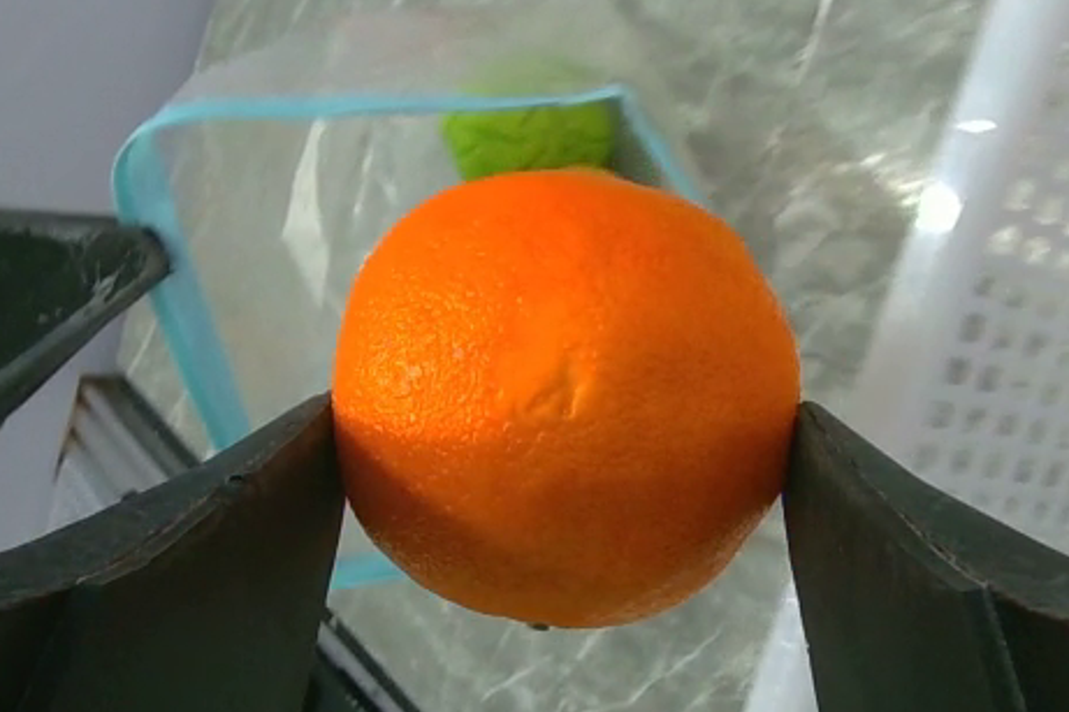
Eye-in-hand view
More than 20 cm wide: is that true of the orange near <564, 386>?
No.
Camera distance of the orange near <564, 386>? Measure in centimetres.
Close to 12 cm.
